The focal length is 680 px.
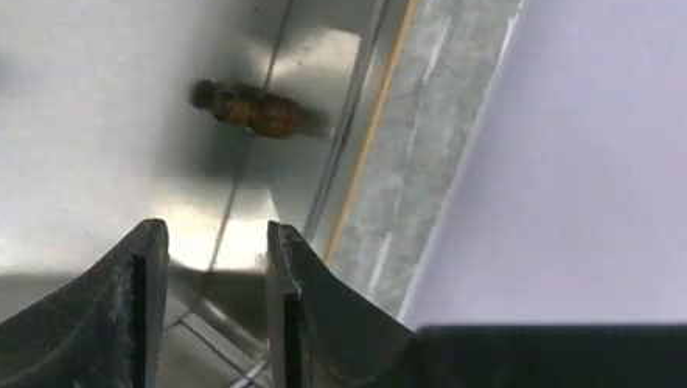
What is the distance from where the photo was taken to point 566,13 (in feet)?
1.351

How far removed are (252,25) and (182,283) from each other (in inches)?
3.89

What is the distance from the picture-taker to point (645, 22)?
387mm

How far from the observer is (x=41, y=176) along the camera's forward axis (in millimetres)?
193

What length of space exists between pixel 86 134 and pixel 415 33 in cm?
16.5

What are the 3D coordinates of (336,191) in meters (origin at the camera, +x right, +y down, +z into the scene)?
(-0.003, -0.001, 0.226)

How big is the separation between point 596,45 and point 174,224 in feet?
0.904

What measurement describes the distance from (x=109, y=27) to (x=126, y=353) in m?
0.124

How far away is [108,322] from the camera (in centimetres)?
8.8

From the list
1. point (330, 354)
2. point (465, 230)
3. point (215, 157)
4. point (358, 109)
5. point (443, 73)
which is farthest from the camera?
point (465, 230)

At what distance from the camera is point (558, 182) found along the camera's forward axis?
40.5cm

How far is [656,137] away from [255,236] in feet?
0.778

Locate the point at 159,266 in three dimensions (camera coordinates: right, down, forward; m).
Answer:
(-0.039, 0.015, 0.140)

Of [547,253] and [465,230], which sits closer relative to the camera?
[547,253]

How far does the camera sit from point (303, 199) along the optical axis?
23.6 cm

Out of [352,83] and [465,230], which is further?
[465,230]

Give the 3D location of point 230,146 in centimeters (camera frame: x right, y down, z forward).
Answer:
(-4.2, -1.8, 24.6)

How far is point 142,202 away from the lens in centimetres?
22.5

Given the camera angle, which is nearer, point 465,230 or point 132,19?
point 132,19

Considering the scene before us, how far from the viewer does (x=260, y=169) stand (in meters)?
0.248

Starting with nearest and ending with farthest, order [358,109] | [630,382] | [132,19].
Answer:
[630,382] → [132,19] → [358,109]

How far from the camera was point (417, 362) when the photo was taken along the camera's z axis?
0.038 meters

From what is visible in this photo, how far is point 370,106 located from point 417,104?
0.120m
